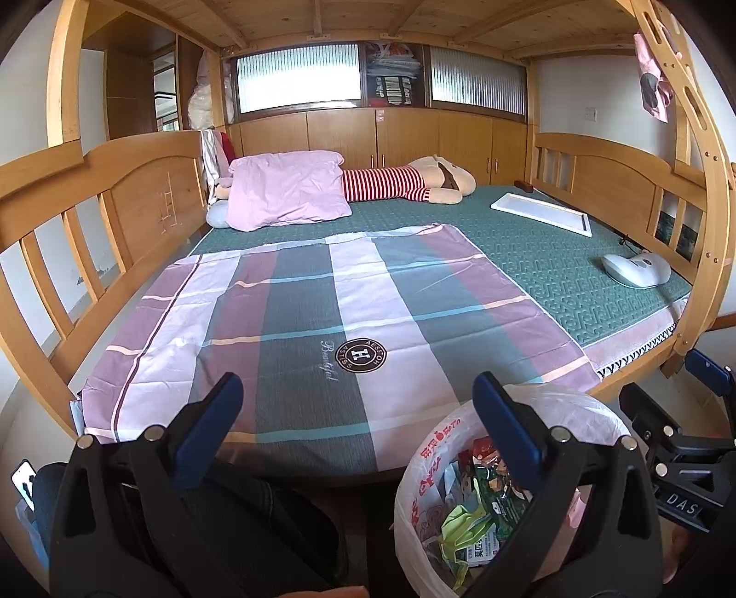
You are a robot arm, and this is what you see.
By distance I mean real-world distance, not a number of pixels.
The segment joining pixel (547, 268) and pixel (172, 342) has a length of 93.8 centimeters.
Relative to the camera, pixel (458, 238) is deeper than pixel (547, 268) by 14.5 centimeters.
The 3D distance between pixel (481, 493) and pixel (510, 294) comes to 45.1 centimeters.
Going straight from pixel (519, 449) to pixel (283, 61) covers 180.4 centimeters.
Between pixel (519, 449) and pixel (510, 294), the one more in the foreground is pixel (519, 449).
